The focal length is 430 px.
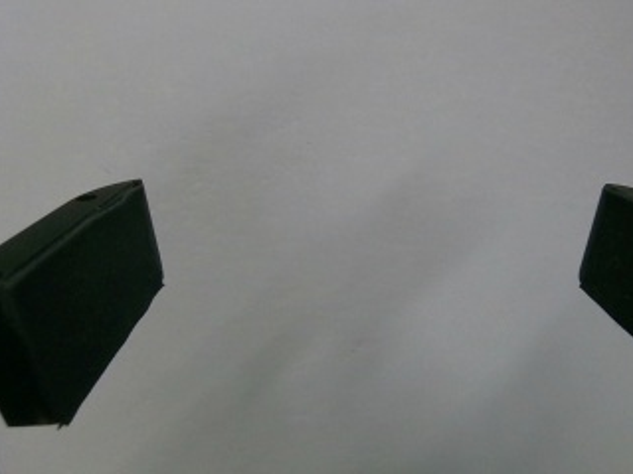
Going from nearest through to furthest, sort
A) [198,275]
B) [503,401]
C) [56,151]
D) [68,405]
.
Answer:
[68,405], [503,401], [198,275], [56,151]

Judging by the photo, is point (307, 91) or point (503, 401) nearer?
point (503, 401)

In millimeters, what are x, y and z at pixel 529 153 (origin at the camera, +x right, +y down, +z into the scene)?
(97, -38, 188)

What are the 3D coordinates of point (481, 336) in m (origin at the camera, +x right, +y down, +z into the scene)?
(0.064, 0.039, 0.162)

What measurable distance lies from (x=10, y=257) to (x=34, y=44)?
0.662 ft

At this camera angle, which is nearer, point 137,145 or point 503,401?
point 503,401

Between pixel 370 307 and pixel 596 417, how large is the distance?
0.304 feet

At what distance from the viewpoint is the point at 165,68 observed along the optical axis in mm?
210

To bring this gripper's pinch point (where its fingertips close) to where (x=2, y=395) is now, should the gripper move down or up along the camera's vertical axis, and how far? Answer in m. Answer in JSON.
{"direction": "down", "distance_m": 0.027}

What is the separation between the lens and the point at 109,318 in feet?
0.258

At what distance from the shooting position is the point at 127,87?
20.6 centimetres

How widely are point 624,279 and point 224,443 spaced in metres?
0.135

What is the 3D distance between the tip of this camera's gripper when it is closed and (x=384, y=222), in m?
0.074

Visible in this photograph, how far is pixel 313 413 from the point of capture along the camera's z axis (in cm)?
15.5

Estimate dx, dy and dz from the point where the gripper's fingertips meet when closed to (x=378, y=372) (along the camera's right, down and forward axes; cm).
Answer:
(1.1, 5.5, 5.2)

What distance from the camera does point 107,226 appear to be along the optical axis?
0.255 feet

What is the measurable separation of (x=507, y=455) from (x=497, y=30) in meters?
0.195

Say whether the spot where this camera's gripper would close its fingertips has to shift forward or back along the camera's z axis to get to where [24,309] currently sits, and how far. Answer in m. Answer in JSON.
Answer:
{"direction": "back", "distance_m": 0.046}

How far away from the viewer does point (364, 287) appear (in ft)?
0.559

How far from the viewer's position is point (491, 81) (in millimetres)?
201

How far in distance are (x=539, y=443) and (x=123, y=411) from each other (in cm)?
15.0

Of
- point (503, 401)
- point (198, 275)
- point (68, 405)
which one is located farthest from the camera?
point (198, 275)

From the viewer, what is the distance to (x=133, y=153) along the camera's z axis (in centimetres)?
19.4

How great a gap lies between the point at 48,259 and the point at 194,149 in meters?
0.137

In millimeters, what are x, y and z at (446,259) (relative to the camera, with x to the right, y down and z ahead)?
(53, 9, 173)

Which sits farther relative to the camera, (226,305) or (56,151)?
(56,151)

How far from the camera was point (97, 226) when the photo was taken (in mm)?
75
